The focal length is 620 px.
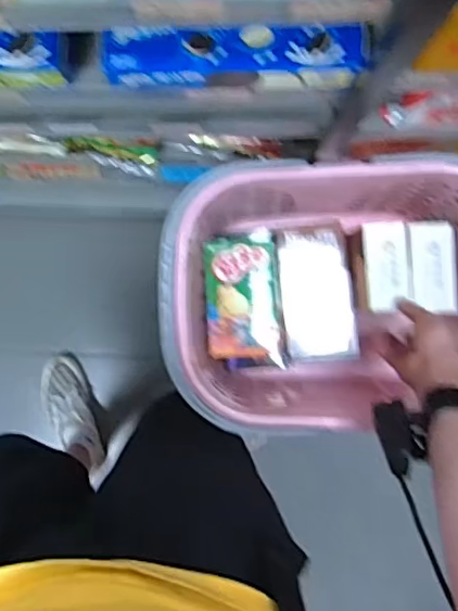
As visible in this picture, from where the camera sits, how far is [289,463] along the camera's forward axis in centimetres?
162.8

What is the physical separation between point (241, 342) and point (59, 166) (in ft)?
1.615

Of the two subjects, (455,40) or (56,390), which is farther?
(56,390)

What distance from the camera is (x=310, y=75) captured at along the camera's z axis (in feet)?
1.641

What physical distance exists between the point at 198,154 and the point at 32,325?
1252 millimetres

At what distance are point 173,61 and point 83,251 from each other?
1.417 meters

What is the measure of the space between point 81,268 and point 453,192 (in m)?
1.307

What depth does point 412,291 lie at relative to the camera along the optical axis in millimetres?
824

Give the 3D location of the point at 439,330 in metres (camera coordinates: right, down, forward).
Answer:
(0.222, 0.023, 0.702)

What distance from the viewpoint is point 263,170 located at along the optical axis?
0.730m

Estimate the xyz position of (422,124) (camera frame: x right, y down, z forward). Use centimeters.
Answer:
(20.7, -19.7, 67.4)

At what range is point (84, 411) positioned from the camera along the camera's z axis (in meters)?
1.385

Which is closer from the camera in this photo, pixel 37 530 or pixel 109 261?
pixel 37 530

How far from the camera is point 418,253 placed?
0.829 m

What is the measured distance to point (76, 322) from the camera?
1.919 metres

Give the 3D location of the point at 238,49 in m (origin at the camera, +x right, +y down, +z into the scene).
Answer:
(0.008, -0.209, 0.487)

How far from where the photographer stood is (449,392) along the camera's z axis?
24.41 inches

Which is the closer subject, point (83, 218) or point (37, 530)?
point (37, 530)

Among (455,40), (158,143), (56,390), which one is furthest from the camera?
(56,390)

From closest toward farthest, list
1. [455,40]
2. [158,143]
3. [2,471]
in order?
[455,40]
[2,471]
[158,143]

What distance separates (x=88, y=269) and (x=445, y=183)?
4.257ft

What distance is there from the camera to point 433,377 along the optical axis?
670 mm

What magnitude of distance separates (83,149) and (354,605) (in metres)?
1.234
